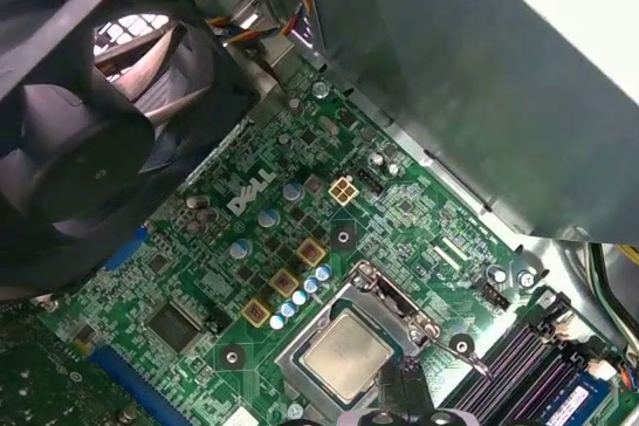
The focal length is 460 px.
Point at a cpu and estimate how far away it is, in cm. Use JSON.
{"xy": [347, 357], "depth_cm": 21.0}
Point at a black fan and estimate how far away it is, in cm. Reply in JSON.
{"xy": [78, 118], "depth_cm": 10.6}
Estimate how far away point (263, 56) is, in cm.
19.3
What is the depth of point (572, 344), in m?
0.206
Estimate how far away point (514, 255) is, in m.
0.220
